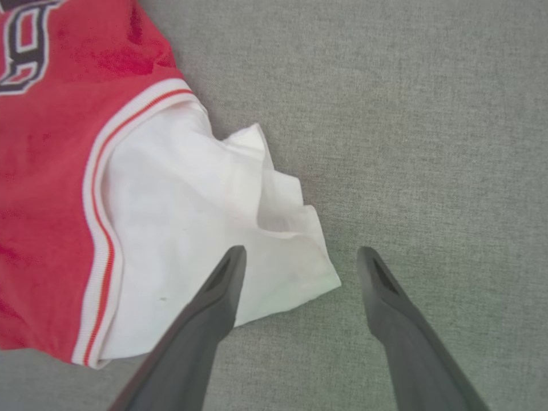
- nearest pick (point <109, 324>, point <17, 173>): Point <109, 324>
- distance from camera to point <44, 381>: 15.5 centimeters
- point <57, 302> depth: 13.9 centimeters
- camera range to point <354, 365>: 13.2 centimeters
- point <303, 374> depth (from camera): 13.5 centimeters
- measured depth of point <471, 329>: 12.5 centimeters
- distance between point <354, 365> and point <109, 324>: 11.9 centimeters
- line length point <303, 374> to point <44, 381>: 14.5 centimeters
